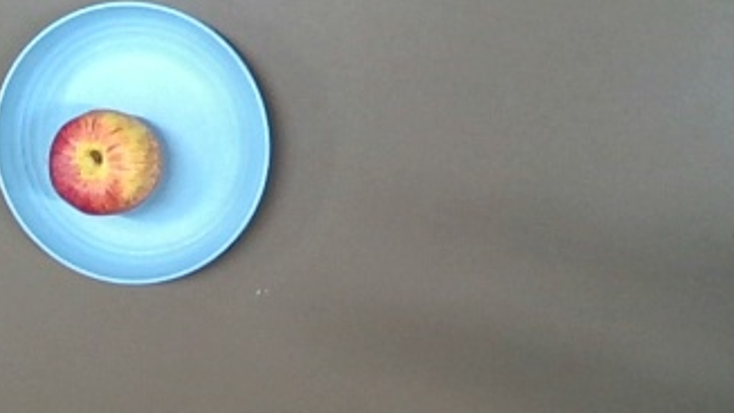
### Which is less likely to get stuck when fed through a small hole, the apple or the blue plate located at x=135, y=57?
the apple

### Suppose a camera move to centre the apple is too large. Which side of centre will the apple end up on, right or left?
right

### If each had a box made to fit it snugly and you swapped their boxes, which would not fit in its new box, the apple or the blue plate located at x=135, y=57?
the blue plate

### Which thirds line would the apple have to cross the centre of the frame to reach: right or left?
right

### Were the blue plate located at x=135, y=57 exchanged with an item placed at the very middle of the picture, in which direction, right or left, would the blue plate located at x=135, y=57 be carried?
right

